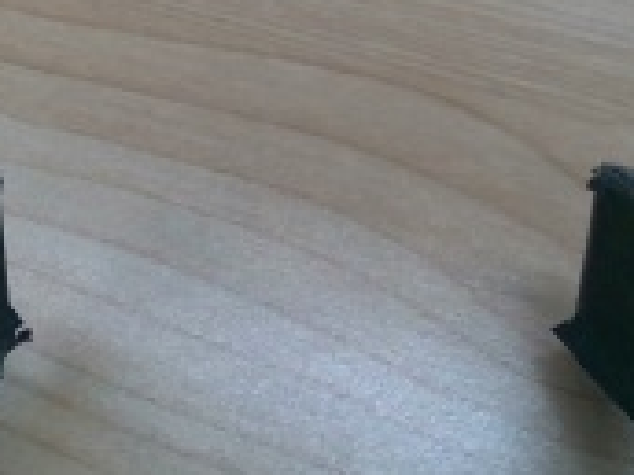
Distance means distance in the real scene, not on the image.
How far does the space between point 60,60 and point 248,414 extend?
0.070 meters

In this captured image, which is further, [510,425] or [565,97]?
[565,97]

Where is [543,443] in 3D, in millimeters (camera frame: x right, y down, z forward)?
(28, 25, 107)

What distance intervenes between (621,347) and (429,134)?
50 mm

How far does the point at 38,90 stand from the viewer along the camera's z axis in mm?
131

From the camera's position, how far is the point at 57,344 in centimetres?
11.1

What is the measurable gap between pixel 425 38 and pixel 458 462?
70mm

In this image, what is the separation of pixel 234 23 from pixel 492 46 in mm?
44

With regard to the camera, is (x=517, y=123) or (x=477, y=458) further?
(x=517, y=123)

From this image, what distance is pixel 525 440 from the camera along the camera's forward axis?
10.7 cm

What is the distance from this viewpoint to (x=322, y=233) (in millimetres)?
120

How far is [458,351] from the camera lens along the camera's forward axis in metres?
0.112

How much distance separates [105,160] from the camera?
125 mm

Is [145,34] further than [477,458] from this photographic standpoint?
Yes

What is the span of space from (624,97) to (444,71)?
0.028 m

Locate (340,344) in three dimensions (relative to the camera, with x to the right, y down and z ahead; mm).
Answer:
(3, 14, 112)

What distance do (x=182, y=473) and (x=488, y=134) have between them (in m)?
0.068

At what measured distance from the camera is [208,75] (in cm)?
13.3

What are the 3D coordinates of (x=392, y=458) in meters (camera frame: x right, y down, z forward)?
(0.009, 0.028, 0.105)

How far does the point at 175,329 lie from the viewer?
113 millimetres

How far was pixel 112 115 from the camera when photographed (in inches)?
5.09
